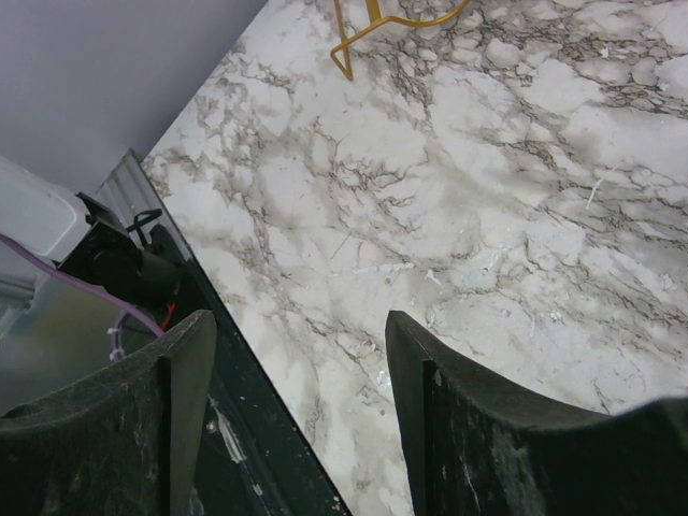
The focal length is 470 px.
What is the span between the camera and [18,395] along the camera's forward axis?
665mm

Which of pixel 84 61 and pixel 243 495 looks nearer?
pixel 243 495

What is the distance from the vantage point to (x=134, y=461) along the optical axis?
8.0cm

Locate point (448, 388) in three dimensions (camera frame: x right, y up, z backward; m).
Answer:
(0.019, -0.023, -0.084)

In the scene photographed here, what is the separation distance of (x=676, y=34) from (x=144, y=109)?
65.5cm

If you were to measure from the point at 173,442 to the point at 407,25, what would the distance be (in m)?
0.50

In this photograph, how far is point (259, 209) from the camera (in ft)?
1.73

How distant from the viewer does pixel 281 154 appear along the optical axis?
540mm

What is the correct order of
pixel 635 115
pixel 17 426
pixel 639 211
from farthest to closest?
pixel 635 115, pixel 639 211, pixel 17 426

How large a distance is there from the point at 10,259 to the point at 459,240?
70.4 cm

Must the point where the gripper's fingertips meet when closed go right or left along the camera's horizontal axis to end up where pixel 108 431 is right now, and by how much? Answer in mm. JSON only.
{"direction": "left", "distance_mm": 23}

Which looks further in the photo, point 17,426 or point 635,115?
point 635,115

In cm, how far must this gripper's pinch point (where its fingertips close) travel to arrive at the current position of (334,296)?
28.9

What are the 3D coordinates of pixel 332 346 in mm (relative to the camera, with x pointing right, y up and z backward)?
(-11, -80, -420)

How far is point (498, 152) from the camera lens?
0.40 meters

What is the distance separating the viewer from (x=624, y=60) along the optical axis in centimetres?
37.1

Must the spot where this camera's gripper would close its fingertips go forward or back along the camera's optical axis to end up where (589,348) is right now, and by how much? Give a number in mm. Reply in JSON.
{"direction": "forward", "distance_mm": 170}

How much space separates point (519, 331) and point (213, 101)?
51.6cm

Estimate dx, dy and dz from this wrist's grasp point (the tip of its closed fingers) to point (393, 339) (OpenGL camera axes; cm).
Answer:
(2.7, -0.3, 1.7)

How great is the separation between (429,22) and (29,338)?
28.37 inches

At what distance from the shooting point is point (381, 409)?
0.38m

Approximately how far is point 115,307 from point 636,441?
0.66m

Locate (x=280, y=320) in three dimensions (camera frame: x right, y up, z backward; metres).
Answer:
(-0.064, -0.062, -0.461)

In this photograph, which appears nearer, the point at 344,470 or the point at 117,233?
the point at 344,470

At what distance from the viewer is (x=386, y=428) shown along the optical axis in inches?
14.56

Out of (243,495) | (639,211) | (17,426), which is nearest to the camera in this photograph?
(17,426)

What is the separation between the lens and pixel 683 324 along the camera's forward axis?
297 millimetres
